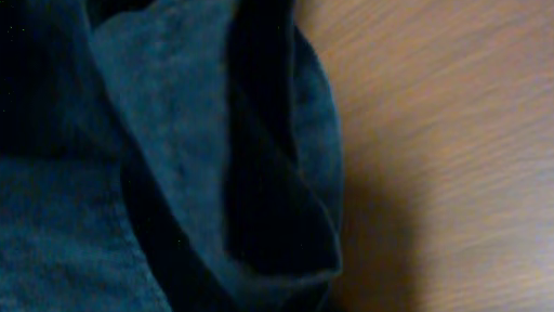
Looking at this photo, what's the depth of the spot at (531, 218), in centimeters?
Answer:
7.5 cm
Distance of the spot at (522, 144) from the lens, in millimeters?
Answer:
74 mm
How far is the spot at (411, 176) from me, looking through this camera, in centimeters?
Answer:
8.4 cm
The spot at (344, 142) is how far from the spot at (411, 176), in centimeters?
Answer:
1.8 cm
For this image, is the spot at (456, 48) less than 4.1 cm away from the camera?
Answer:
no
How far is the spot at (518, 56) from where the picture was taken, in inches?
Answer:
2.9 in
